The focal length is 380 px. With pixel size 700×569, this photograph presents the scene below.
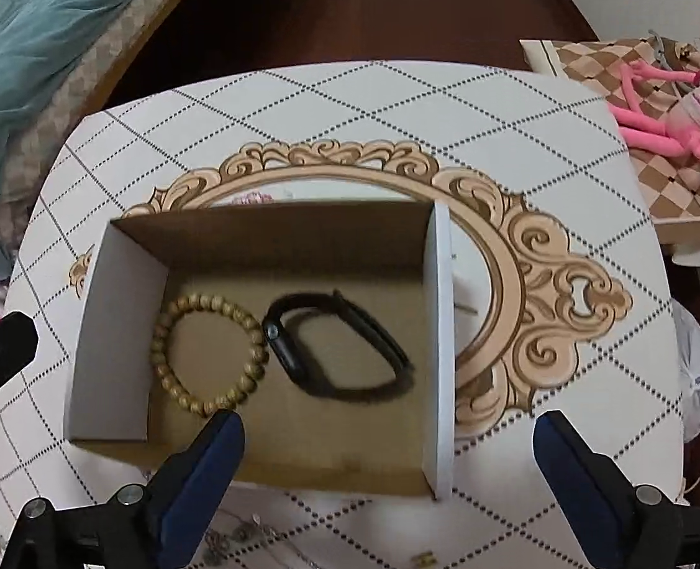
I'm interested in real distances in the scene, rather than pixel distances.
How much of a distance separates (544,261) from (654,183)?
18.51 inches

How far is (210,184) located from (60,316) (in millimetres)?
165

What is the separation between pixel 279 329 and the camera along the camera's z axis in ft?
0.602

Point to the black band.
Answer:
[338, 349]

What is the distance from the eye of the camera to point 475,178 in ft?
0.783

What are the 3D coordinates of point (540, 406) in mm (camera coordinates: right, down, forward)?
(104, 66, 184)

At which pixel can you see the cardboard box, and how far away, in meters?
(109, 346), 0.179 meters

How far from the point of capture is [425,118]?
0.861 ft

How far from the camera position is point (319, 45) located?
0.996 metres

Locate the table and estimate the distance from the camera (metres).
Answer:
[546, 129], 0.249 metres

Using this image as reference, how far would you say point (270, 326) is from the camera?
184 mm

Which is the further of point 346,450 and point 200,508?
point 346,450

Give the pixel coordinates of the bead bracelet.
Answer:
(208,352)

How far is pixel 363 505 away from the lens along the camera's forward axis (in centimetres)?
17.8

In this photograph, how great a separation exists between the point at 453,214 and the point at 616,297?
0.388 ft

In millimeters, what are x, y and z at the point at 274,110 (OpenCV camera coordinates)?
(-63, -141, 284)

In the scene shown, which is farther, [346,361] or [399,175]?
[399,175]

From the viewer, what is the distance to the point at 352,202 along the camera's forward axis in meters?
0.163

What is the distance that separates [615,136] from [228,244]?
0.300 metres

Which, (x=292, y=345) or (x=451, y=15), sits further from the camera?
(x=451, y=15)

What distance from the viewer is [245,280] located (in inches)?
9.00
